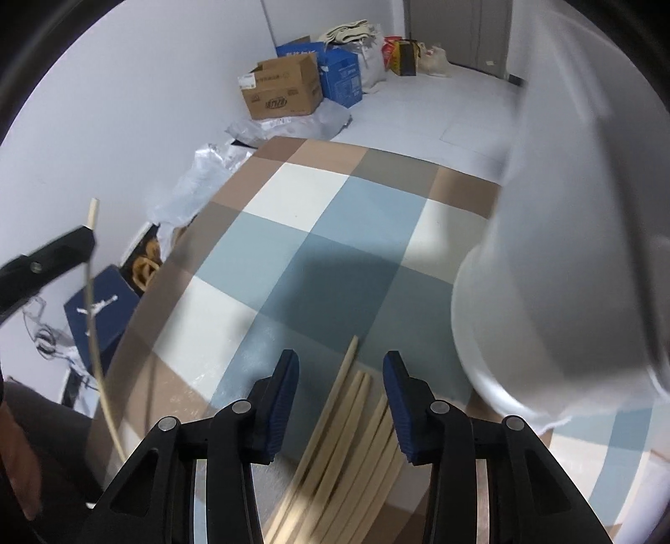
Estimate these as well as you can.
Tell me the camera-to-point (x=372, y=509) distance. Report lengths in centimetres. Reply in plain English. That's 9.1 centimeters.
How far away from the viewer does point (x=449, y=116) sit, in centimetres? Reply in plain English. Estimated at 92.3 centimeters.
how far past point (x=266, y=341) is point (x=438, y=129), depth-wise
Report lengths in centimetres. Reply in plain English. Point (x=438, y=129) is 73.7 centimeters farther back.
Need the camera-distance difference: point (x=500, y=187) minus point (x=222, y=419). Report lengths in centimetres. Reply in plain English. I'd say 9.8 centimeters.
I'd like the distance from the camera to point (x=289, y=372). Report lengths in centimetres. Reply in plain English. 9.9 centimeters from the camera.
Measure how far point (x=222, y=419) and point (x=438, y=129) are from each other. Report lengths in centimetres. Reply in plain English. About 115.9 centimeters apart.
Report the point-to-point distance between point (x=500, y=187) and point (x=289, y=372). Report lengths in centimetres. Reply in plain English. It's about 20.0 centimeters.
